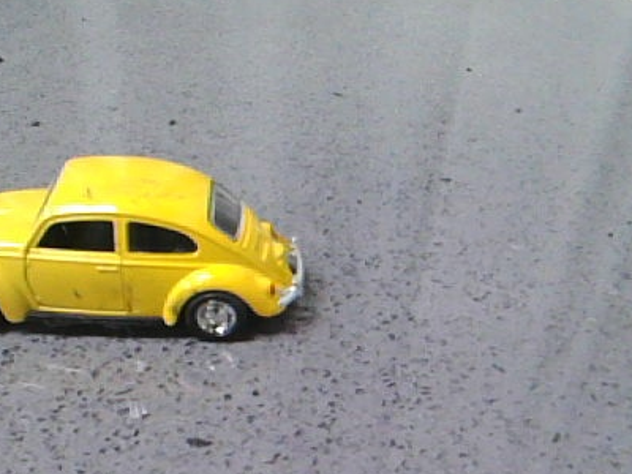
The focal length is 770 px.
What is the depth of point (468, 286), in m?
0.253
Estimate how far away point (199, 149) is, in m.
0.332
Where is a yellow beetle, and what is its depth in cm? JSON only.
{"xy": [131, 237], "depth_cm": 20.9}
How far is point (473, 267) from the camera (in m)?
0.264
